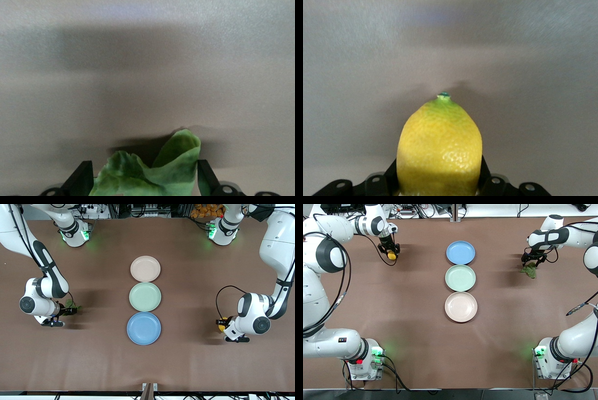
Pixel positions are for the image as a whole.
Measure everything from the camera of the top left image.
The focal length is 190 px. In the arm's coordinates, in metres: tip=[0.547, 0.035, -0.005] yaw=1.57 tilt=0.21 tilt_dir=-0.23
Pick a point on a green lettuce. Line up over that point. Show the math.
Green lettuce: pixel (154, 179)
Spot straight below the gripper: (145, 163)
Error right in the picture: about 0.010 m
Error up in the picture: about 0.008 m (measured parallel to the ground, though from here the point appears below the landing spot)
Picture right, in the arm's axes = (cos(yaw), sin(yaw)) = (cos(1.57), sin(1.57)) = (0.001, 1.000)
Picture up, in the arm's axes = (-sin(yaw), cos(yaw)) = (-1.000, 0.001)
Move = error right * picture right + error up * picture up = 0.010 * (0.001, 1.000) + 0.008 * (-1.000, 0.001) = (-0.008, 0.010) m
Goal = tip + move = (0.547, 0.035) + (-0.008, 0.010) = (0.539, 0.045) m
Length of the move = sqrt((-0.008)^2 + 0.010^2) = 0.013 m
Lined up already (within 0.02 m)? 0.013 < 0.02, so yes
